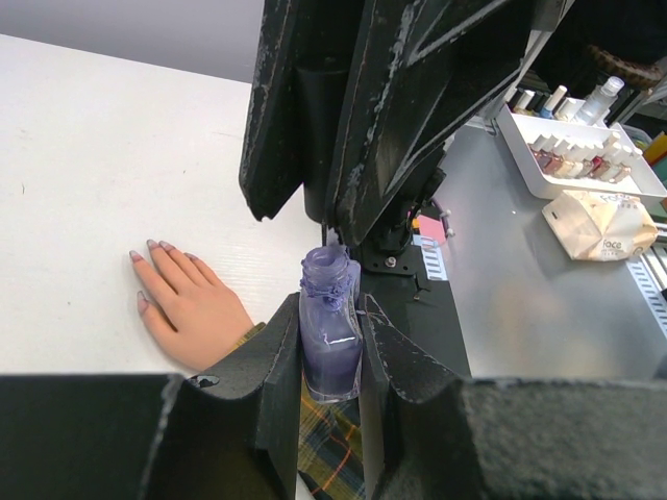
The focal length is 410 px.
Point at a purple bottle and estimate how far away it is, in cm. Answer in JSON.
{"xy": [329, 283], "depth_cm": 11.0}
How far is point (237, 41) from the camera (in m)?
0.666
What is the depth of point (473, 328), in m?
0.500
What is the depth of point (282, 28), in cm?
7.9
